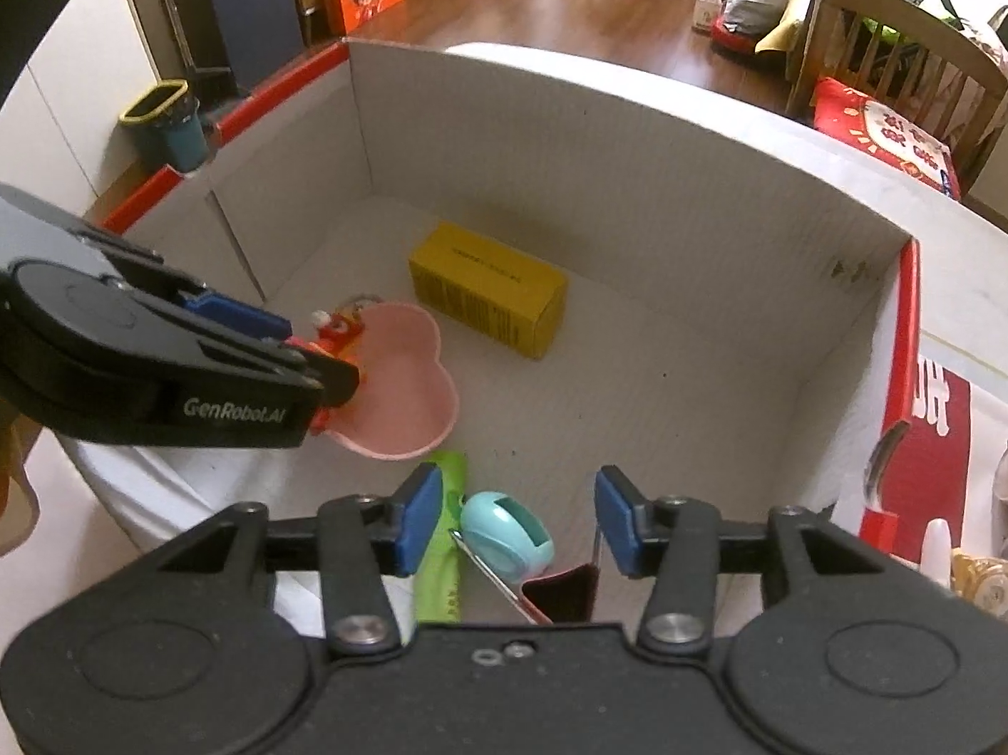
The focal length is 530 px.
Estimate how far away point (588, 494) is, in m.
0.22
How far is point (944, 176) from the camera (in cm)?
70.1
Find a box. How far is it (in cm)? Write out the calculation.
Pixel: (510, 295)
Edge pixels: (417, 248), (559, 321)
Size in the image = √((559 − 417)² + (321 − 248)²) = 160 px
True size ≈ 7.6 cm
Depth = focal length × true size / size in the image = 530 × 7.6 / 160 = 25.2 cm
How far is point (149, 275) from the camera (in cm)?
14.9
